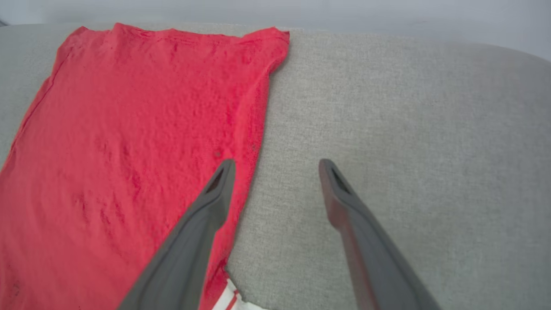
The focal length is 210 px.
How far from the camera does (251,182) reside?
0.209m

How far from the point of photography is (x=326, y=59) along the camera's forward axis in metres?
0.244

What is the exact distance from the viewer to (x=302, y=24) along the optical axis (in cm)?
41.5

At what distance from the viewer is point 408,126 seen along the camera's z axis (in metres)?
0.213

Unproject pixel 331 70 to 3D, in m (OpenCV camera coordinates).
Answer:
(0.064, -0.096, 0.238)

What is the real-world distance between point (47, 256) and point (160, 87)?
0.735ft

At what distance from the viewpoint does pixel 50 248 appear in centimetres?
21.4

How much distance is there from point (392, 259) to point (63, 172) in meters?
0.327

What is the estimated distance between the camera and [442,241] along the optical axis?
0.607ft

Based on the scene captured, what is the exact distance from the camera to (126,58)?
27.0cm

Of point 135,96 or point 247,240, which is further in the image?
point 135,96

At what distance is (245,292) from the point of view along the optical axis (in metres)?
0.187

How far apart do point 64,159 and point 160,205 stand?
0.141 metres

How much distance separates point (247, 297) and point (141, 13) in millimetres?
588

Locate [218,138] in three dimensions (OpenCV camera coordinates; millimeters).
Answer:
(-61, -17, 223)

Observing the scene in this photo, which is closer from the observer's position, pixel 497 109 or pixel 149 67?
pixel 497 109

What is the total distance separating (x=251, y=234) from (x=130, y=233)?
0.124m

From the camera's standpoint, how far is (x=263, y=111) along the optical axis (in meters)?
0.227

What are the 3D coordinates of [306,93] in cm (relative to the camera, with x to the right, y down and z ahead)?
(3.4, -6.8, 23.1)

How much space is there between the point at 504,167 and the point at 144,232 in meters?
0.362
